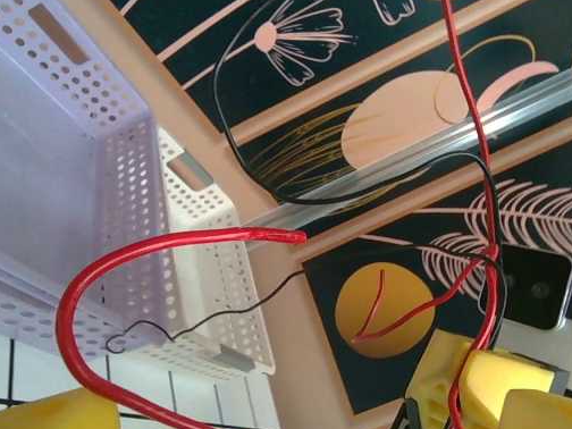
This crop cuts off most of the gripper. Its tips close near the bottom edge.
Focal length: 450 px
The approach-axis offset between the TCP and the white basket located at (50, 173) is 36.4 cm.
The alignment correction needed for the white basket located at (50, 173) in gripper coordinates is 25.7 cm left and 6.1 cm down.
